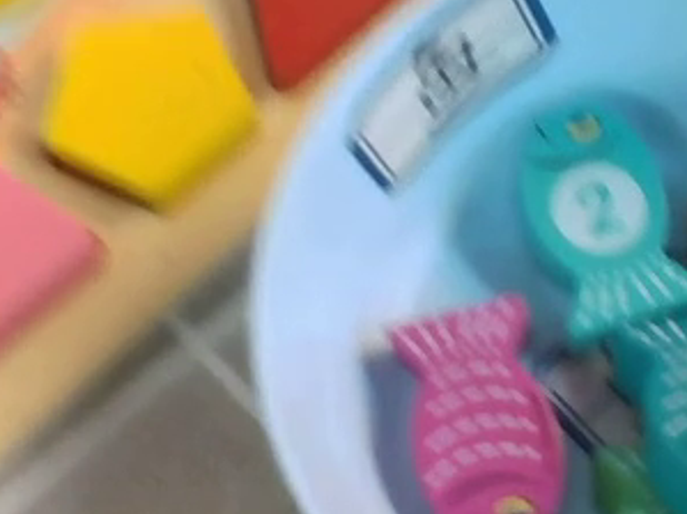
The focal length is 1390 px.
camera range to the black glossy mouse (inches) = No black glossy mouse visible.
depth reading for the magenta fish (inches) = 8.5
